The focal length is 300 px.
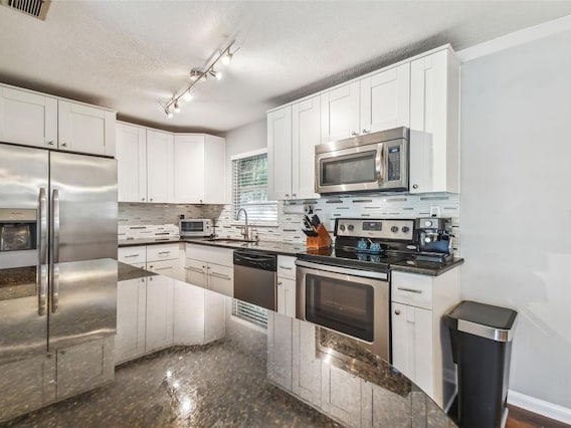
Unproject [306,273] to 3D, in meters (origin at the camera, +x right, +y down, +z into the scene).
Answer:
(0.16, 0.48, 2.40)

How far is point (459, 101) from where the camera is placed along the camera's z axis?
2.31 m

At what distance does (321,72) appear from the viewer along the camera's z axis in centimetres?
267

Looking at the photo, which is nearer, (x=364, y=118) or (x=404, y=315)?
(x=404, y=315)

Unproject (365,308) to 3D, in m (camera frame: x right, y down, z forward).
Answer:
(0.54, 0.64, 2.04)

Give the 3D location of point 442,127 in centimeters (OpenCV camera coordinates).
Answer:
(109, -60, 210)

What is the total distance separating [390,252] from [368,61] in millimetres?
1588

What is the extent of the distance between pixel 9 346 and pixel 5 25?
92.0 inches

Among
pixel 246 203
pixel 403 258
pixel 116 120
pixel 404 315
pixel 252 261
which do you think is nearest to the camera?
pixel 404 315

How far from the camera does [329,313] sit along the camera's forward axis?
2244 mm

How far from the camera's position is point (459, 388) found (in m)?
1.83

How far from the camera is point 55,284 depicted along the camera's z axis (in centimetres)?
130

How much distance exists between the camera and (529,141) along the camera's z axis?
205cm

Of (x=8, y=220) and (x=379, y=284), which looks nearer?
(x=379, y=284)

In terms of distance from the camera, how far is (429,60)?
7.03 feet

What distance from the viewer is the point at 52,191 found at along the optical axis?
2817 mm

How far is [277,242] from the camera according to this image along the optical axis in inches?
142

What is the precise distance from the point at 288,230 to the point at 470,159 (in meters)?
1.97

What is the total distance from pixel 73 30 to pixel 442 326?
311 centimetres

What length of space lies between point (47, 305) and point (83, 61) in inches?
89.8

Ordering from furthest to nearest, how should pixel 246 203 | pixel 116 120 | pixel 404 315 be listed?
1. pixel 246 203
2. pixel 116 120
3. pixel 404 315

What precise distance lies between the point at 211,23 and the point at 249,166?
90.6 inches

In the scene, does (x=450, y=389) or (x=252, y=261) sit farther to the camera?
(x=252, y=261)
